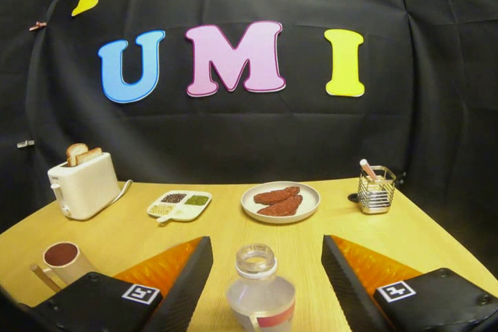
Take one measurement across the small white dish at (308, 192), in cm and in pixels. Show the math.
Actual size: about 19.9 cm
Edge pixels: (241, 202), (319, 202)
Size in pixels = 319 - 241 = 78 px
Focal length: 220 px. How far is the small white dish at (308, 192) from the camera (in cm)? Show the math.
Distance = focal length * actual size / size in pixels = 220 * 19.9 / 78 = 56.1 cm
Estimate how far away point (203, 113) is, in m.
0.748
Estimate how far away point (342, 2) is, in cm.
69.8
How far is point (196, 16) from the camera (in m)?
0.669
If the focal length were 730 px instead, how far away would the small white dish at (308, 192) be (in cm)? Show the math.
Distance = focal length * actual size / size in pixels = 730 * 19.9 / 78 = 186.2 cm
